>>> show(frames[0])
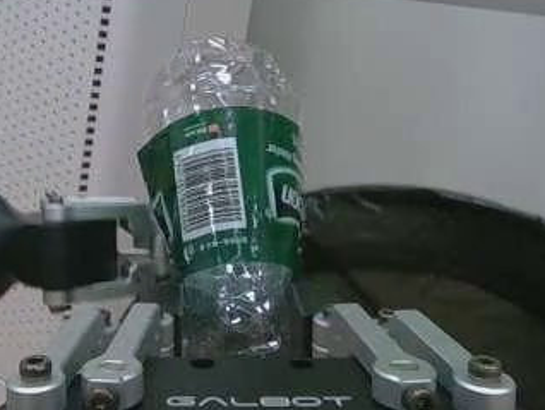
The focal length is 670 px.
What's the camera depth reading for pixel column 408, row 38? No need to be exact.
About 1101 mm

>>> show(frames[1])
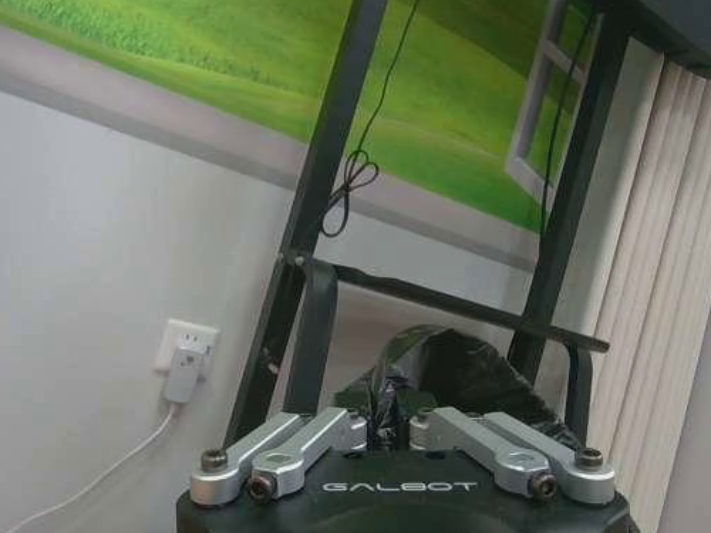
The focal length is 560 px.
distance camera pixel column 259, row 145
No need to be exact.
About 929 mm

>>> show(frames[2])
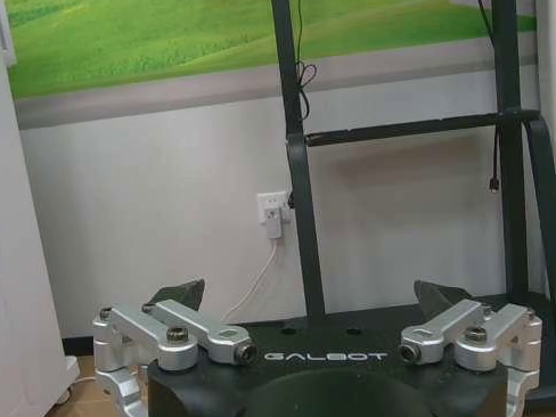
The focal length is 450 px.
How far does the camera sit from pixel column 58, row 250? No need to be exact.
About 1327 mm

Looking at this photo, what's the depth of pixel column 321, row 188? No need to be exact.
About 1235 mm

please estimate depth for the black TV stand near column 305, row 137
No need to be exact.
About 981 mm

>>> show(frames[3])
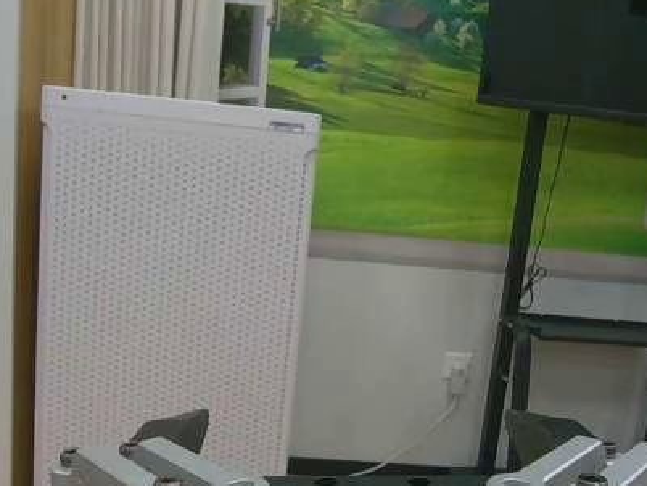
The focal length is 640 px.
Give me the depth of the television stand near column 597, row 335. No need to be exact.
About 1658 mm

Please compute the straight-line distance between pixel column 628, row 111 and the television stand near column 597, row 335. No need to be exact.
About 582 mm

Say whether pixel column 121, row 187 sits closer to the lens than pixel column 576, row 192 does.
Yep

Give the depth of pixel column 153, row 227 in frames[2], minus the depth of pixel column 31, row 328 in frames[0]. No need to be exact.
444 mm

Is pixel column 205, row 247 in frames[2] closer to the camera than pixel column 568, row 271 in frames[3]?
Yep

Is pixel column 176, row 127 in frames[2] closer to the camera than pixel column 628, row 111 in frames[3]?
Yep

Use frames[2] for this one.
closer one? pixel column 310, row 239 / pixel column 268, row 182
Pixel column 310, row 239

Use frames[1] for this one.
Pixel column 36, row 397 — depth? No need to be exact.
About 819 mm

